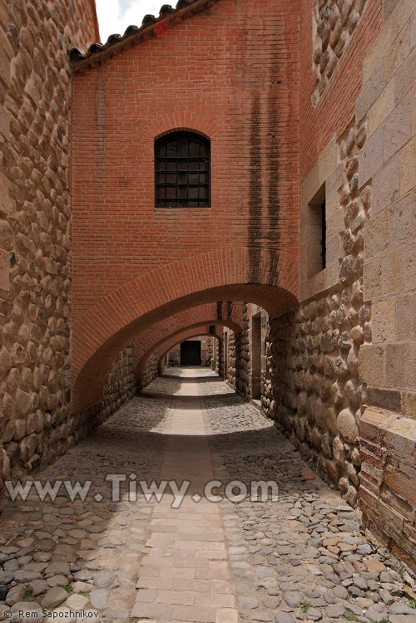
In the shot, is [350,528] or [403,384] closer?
[403,384]

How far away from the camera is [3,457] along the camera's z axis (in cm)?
350

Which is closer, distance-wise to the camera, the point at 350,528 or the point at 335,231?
the point at 350,528

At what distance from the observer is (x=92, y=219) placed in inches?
223

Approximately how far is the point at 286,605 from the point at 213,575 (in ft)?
1.63

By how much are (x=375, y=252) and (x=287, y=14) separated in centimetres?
435

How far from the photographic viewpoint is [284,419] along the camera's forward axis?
6.33m

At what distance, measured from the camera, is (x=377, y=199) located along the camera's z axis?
308 cm

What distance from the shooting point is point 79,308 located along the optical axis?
5.57 meters

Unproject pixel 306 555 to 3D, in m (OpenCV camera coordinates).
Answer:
(0.65, 1.61, 2.87)

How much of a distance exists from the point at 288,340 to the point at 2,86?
4.55 metres

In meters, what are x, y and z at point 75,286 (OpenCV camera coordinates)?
(-1.70, -0.33, 5.59)

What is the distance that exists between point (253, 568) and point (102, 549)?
101 cm

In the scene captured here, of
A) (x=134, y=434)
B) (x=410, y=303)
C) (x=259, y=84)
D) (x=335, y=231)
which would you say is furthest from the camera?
(x=134, y=434)

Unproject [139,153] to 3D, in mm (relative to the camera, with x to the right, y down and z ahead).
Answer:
(-903, -2086, 5738)

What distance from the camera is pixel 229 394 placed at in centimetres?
1341

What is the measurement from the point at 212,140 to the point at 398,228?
360cm

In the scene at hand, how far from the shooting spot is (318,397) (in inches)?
184

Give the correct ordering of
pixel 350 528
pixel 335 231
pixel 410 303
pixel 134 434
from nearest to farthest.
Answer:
pixel 410 303, pixel 350 528, pixel 335 231, pixel 134 434

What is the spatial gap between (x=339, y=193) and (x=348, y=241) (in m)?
0.55

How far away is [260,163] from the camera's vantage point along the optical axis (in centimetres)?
566

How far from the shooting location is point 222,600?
238cm
